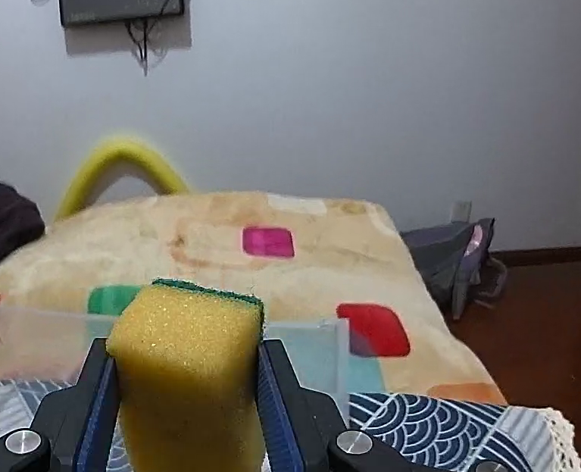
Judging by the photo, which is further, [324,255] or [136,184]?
[136,184]

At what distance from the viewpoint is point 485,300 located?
5.359 ft

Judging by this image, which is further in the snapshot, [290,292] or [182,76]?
[182,76]

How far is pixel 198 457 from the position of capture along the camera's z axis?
0.393 feet

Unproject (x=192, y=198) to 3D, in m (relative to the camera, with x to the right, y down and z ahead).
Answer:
(-0.189, -0.074, 0.897)

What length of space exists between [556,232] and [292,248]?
1689 mm

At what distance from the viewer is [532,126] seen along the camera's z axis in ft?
5.524

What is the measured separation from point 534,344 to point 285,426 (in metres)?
1.679

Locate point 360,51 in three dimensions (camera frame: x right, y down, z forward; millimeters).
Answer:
(256, -603, 1473)

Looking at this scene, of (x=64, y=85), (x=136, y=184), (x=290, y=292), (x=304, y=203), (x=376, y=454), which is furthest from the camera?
(x=136, y=184)

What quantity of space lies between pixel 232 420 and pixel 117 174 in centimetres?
152.0

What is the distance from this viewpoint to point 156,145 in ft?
4.904

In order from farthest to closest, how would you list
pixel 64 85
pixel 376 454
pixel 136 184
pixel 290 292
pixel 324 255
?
pixel 136 184 → pixel 64 85 → pixel 324 255 → pixel 290 292 → pixel 376 454

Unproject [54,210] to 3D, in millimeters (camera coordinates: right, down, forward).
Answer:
(-835, -93, 1519)

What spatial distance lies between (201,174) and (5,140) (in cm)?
70.9

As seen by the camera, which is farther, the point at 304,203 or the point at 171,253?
the point at 304,203

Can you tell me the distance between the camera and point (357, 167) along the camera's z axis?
1642 mm

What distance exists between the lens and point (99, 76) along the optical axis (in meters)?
1.368

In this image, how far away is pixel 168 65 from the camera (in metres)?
1.394

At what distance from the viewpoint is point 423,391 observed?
0.507 metres

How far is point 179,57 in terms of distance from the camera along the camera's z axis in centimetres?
139.1

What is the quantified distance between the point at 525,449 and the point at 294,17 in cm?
141.0

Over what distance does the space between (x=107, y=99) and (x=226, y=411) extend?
1498 millimetres
